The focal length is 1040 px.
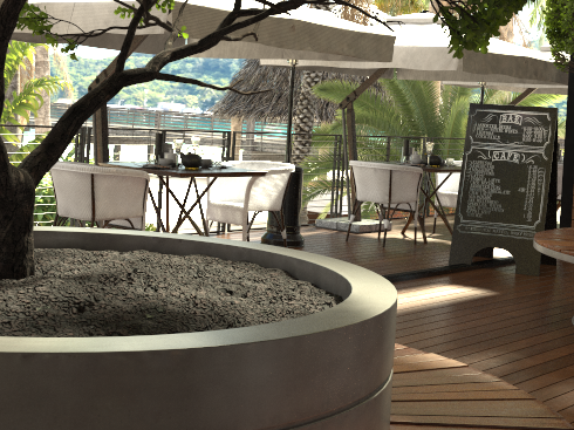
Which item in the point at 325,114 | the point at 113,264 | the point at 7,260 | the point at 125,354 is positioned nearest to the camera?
the point at 125,354

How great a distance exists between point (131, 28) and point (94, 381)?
117 centimetres

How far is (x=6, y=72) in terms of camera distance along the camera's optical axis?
13.9 meters

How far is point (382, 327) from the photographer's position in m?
2.21

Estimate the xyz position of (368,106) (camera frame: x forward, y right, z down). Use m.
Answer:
(17.30, 1.37, -1.83)

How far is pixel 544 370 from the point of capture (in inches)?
211

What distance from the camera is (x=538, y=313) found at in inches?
272

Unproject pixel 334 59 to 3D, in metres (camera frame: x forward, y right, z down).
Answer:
(8.47, 0.39, -1.28)

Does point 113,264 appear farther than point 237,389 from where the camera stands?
Yes

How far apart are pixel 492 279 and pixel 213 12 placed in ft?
10.6

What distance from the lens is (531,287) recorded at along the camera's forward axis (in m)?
7.94

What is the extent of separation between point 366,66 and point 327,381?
7.71 meters

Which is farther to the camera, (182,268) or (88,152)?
(88,152)

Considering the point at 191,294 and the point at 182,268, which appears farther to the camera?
the point at 182,268

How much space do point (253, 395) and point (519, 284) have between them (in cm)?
648

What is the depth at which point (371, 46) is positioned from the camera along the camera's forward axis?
7838 millimetres

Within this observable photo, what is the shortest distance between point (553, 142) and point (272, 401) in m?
7.20

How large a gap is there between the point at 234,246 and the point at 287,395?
1.18 m

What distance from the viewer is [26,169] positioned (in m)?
2.44

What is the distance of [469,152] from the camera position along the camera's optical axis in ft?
29.4

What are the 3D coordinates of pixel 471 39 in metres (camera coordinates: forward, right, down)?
(1.97, 0.36, -0.34)

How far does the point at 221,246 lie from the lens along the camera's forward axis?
310 cm

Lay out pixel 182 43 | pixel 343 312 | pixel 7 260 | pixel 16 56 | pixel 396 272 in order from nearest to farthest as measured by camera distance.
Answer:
pixel 343 312 → pixel 7 260 → pixel 396 272 → pixel 182 43 → pixel 16 56
